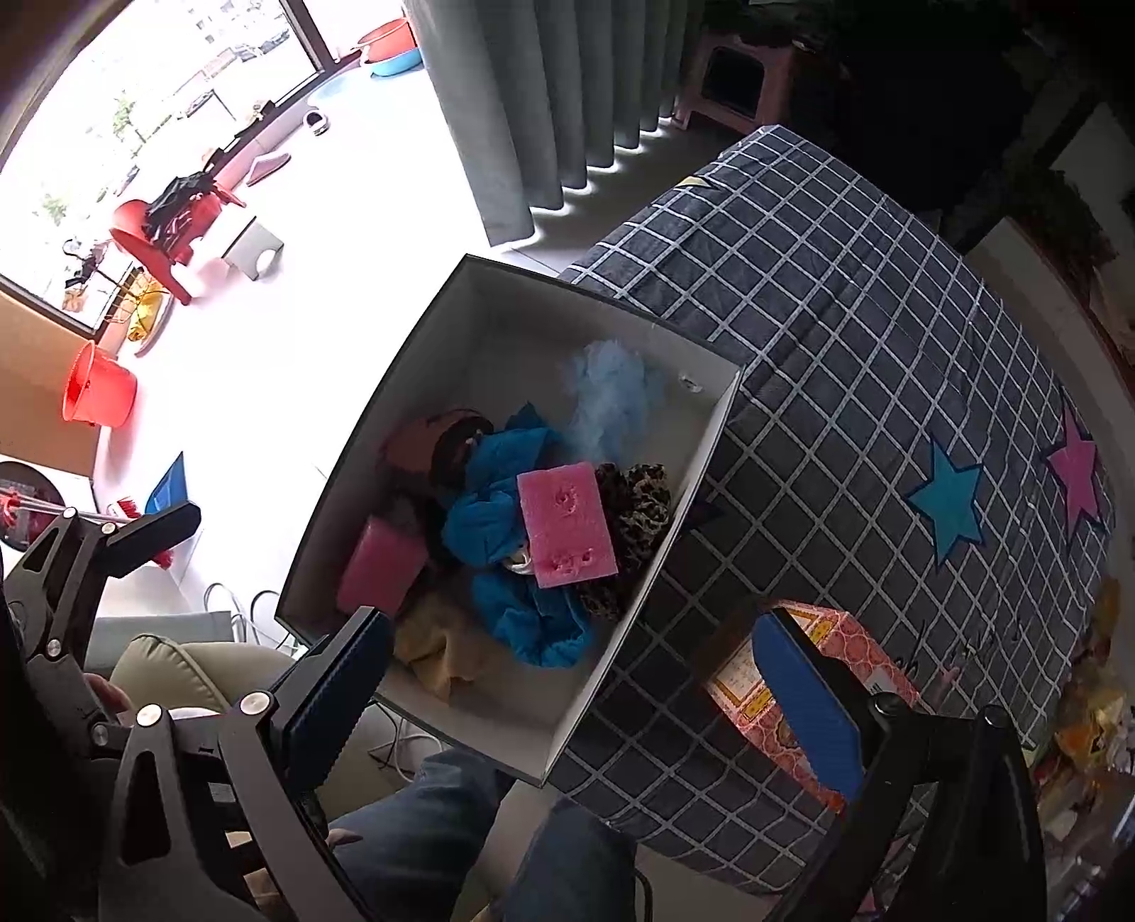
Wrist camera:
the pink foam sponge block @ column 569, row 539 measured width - 0.05 metres
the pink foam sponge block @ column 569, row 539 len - 0.07 metres
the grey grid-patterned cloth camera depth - 0.34 metres
